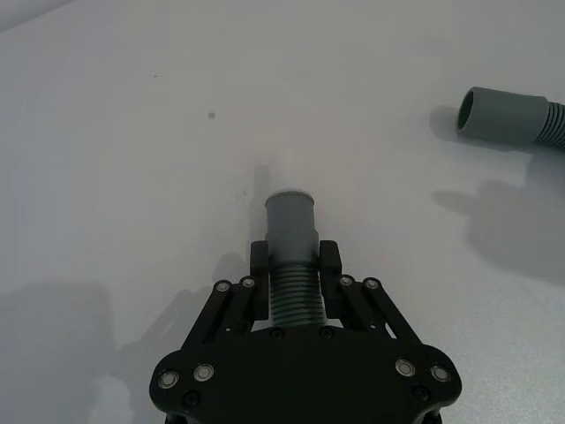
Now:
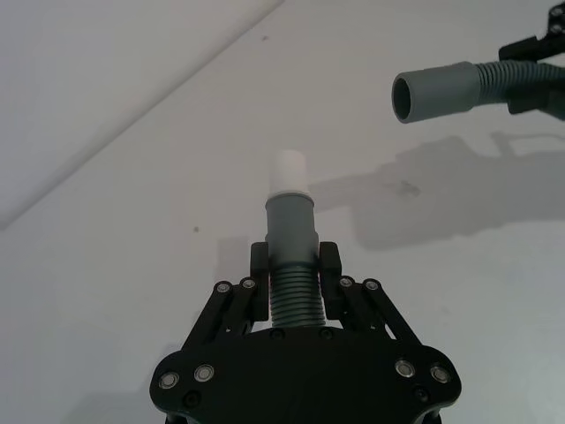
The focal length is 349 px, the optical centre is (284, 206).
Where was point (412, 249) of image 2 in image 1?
[492, 209]
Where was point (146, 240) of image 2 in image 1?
[147, 111]
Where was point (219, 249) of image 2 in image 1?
[245, 147]
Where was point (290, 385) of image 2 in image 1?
on the gripper
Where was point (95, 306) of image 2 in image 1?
[61, 180]
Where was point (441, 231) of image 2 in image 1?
[531, 196]
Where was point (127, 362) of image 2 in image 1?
[93, 264]
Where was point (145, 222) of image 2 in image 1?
[150, 87]
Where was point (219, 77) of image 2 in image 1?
out of view
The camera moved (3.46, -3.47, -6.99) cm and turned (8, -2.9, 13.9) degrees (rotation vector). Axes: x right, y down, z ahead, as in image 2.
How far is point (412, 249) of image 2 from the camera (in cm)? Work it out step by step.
Same point in image 1: (492, 209)
Lens distortion: small
Corrected for the turn = (492, 209) rotated by (-8, 2.9, -13.9) degrees = (517, 204)
Shift in x = 517 - 412 = 105 px
Pixels from centre = 517 - 284 = 233 px
Depth = (focal length * move right - pixels from centre * move ahead) / shift = (349 * 3.46 - 233 * (-6.99)) / 105 = (1207.54 - (-1628.67)) / 105 = 2836.21 / 105 = 27.0 cm
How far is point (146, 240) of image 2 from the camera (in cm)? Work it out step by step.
Same point in image 1: (147, 111)
Lens distortion: small
Corrected for the turn = (147, 111) rotated by (-8, 2.9, -13.9) degrees = (157, 194)
Shift in y = 194 - 240 = -46 px
Pixels from centre = 194 - 206 = -12 px
Depth = (focal length * move down - pixels from centre * move ahead) / shift = (349 * (-3.47) - (-12) * (-6.99)) / (-46) = (-1211.03 - 83.88) / (-46) = -1294.91 / (-46) = 28.2 cm
